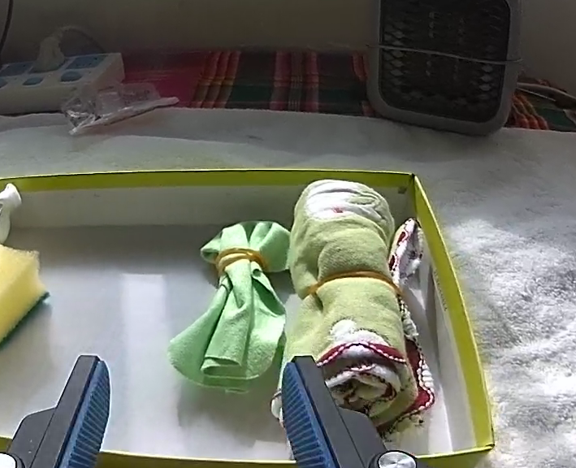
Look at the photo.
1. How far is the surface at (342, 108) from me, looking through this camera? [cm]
about 40.0 centimeters
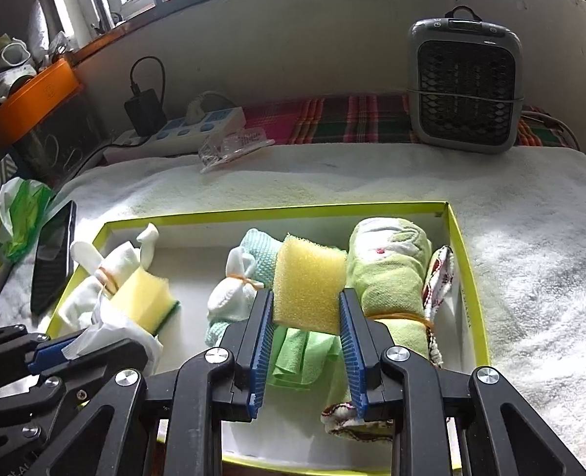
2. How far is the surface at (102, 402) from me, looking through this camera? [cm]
about 5.7 centimeters
